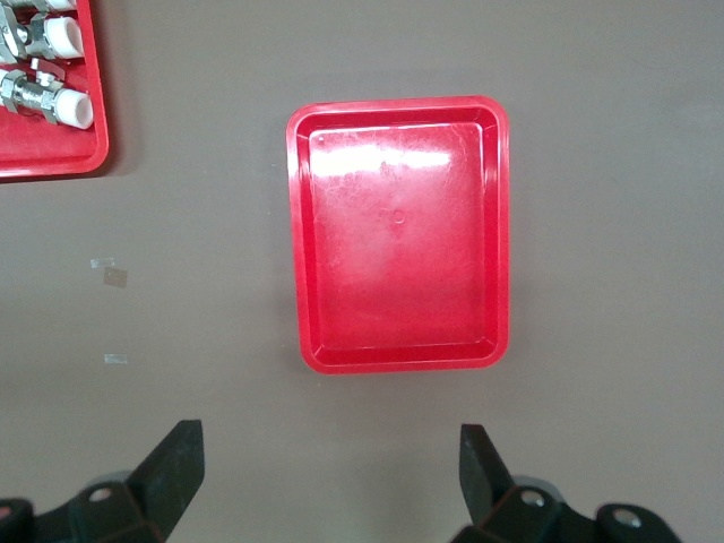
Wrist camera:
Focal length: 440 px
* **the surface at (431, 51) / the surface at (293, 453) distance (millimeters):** 560
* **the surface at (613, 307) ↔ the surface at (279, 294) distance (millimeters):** 443
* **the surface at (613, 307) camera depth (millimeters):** 578
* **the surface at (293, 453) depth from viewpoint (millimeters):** 612
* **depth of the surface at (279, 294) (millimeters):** 579
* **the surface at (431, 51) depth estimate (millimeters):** 532
